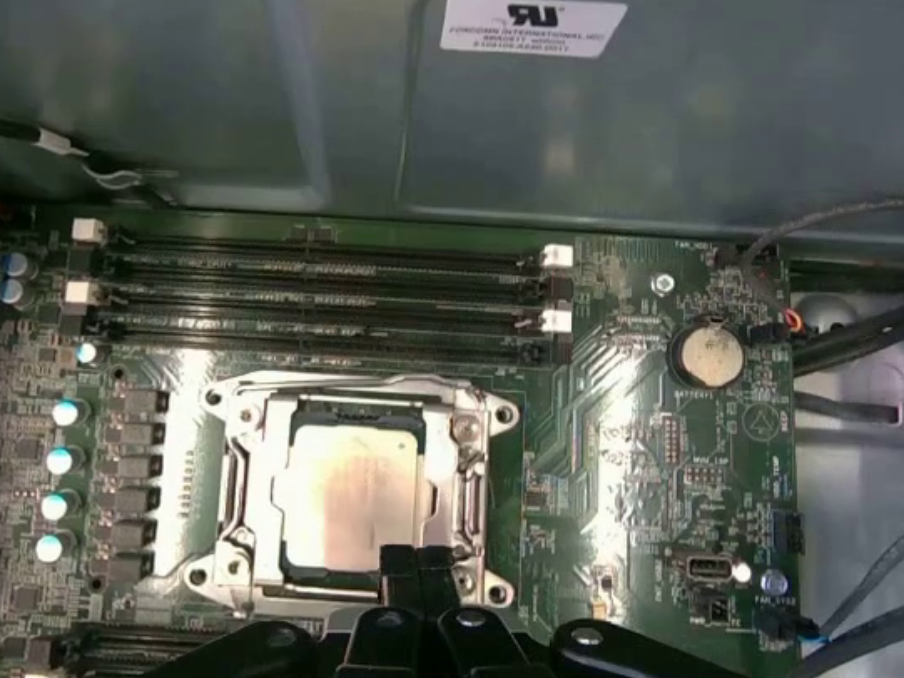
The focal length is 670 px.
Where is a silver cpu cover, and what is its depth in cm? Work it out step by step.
Pixel: (346, 465)
Edge pixels: (222, 492), (485, 500)
Size in pixels = √((485 - 222)² + (500 - 492)²) = 263 px
Physical size ≈ 8.2 cm
Distance from the camera = focal length × physical size / size in pixels = 670 × 8.2 / 263 = 20.9 cm
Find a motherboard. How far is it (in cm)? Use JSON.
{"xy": [141, 431], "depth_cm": 20.7}
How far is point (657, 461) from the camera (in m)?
0.213
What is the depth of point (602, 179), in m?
0.184
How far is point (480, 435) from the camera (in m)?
0.209
